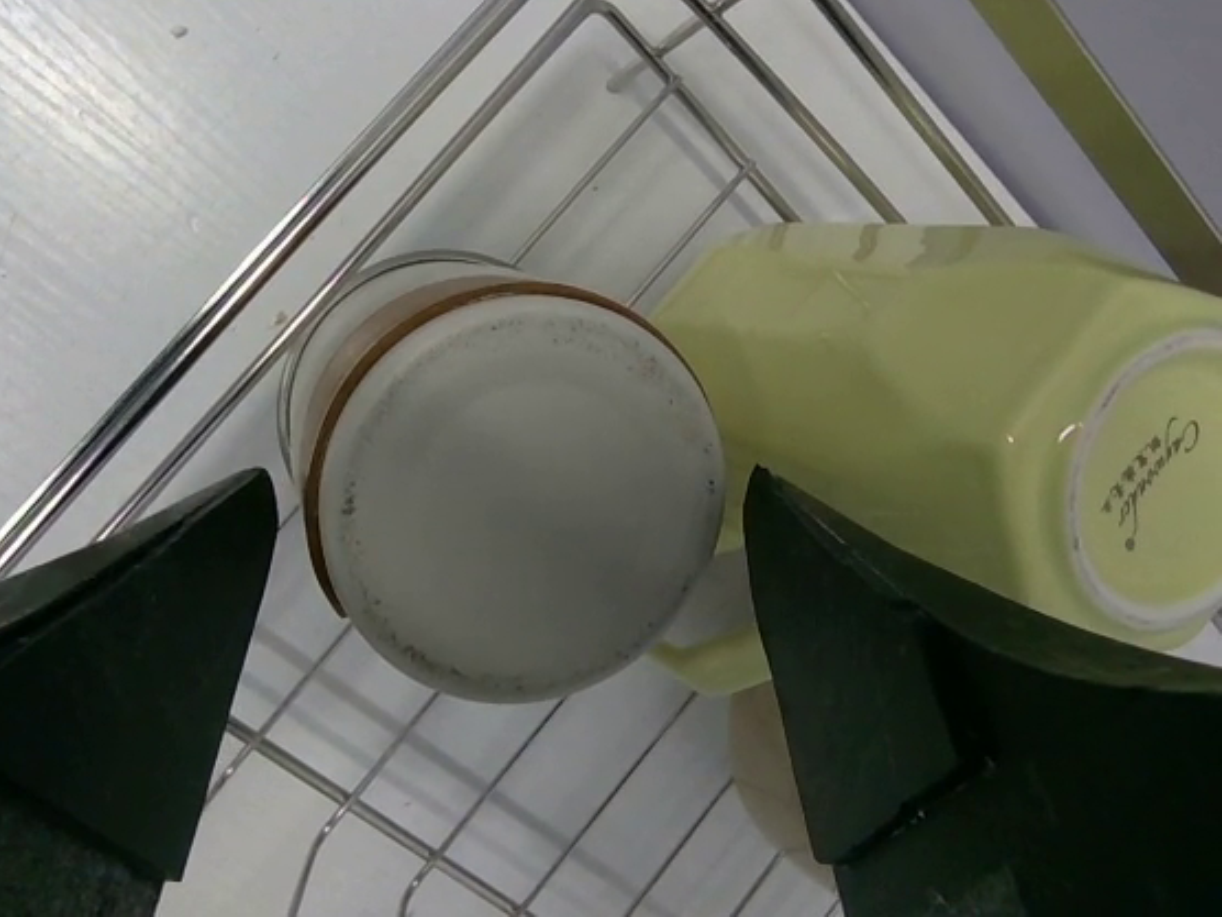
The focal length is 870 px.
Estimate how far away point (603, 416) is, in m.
0.128
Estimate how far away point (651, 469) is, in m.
0.131
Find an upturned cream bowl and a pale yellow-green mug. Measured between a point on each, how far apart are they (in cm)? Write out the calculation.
Upturned cream bowl: at (519, 544), depth ≈ 12.8 cm
Pale yellow-green mug: at (915, 412), depth ≈ 13.1 cm
Gap across the image ≈ 6.3 cm
Depth gap = 13.1 - 12.8 = 0.3 cm
Straight-line distance = sqrt(gap across the image^2 + depth gap^2) = sqrt(6.3^2 + 0.3^2) = 6.3 cm
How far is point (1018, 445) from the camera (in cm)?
12.0
